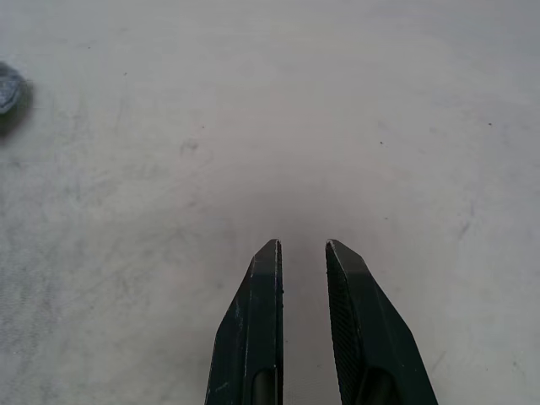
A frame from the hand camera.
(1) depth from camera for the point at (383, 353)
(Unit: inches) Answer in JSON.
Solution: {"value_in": 2.5}
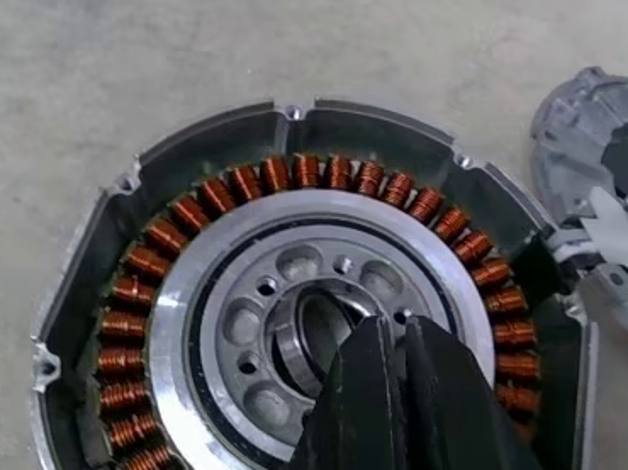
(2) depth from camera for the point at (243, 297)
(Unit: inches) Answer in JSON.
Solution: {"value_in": 4.4}
